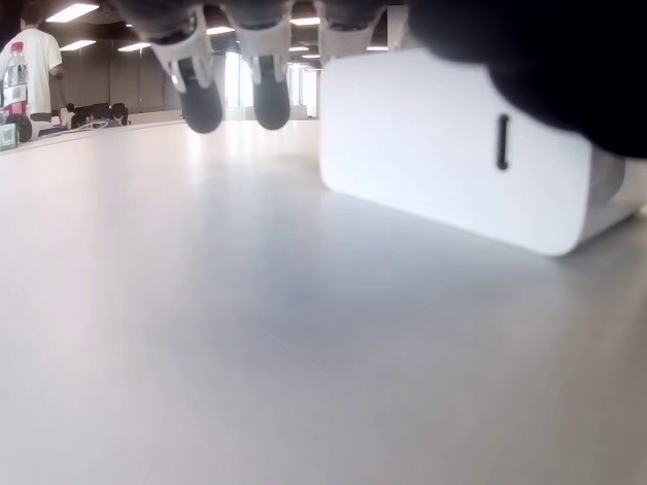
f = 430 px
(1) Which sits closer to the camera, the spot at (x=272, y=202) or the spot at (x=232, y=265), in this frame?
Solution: The closer one is the spot at (x=232, y=265).
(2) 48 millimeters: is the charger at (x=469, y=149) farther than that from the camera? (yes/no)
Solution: Yes.
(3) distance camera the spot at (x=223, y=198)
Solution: About 96 millimeters.
